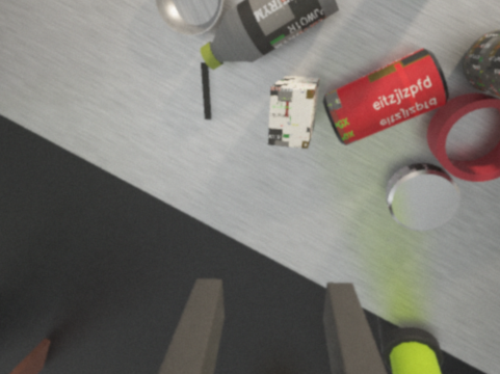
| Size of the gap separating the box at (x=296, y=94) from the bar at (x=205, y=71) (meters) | 0.101 |
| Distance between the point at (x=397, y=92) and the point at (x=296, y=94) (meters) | 0.111 |
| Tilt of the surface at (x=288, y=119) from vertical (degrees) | 90 |
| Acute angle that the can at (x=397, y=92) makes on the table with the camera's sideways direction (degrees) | 28 |
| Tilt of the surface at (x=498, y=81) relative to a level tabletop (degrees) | 90 |
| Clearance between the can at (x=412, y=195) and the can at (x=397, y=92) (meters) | 0.066 |
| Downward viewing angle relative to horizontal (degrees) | 63 |
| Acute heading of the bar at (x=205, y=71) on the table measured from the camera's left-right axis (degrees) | 89 |
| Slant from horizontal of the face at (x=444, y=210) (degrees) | 0 |
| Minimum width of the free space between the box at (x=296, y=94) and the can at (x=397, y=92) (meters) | 0.008 |
